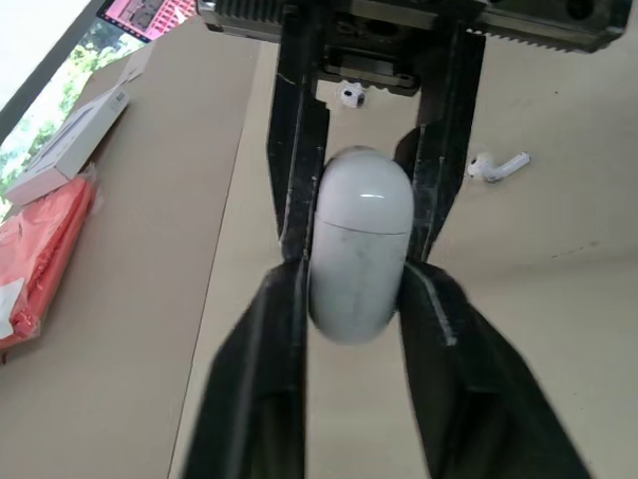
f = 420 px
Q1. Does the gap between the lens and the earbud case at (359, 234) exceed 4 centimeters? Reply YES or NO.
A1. YES.

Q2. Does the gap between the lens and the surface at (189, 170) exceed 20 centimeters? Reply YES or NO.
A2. YES.

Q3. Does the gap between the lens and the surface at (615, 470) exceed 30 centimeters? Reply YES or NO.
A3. NO.

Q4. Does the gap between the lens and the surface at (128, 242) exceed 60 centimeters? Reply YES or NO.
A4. NO.

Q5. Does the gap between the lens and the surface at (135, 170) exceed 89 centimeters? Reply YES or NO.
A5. NO.

